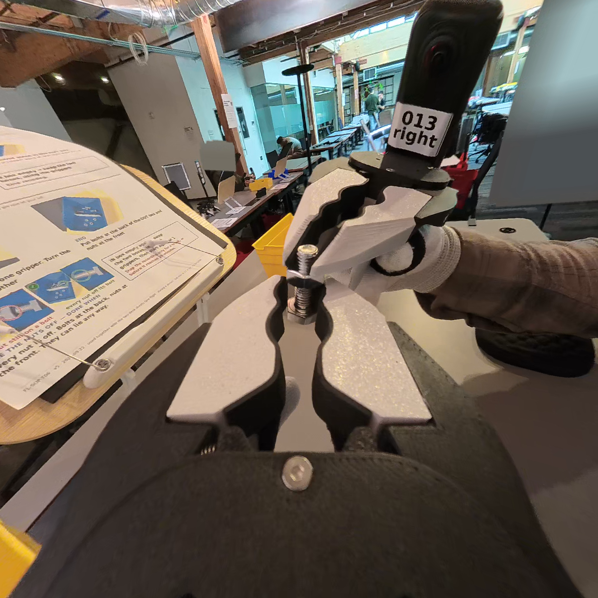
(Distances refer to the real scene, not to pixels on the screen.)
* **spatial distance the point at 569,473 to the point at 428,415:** 32.7 centimeters.
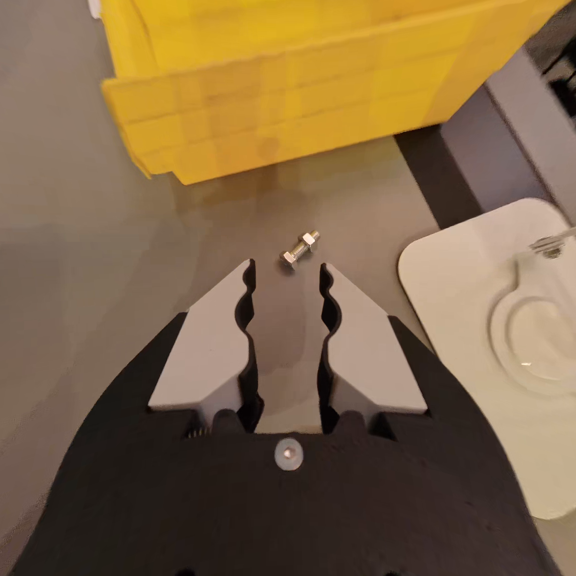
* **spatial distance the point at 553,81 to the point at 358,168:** 240.2 centimeters.
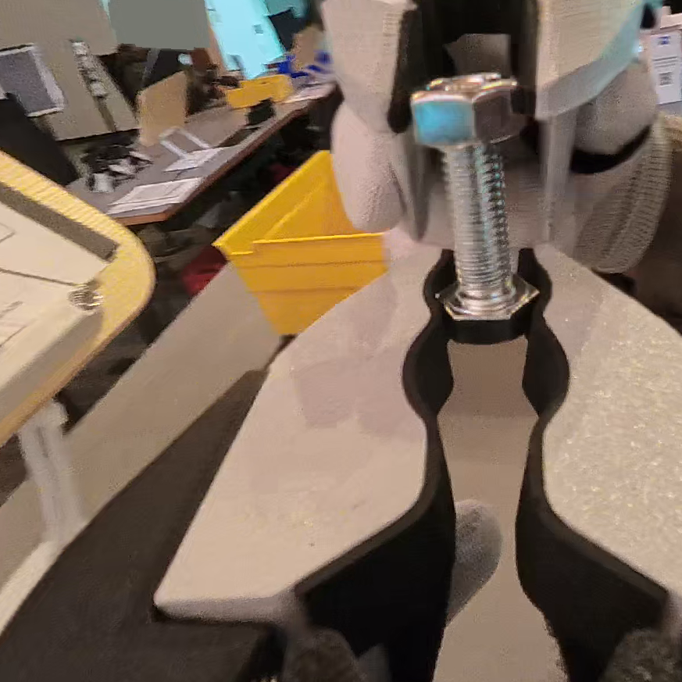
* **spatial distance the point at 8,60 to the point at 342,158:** 379.7 centimeters.
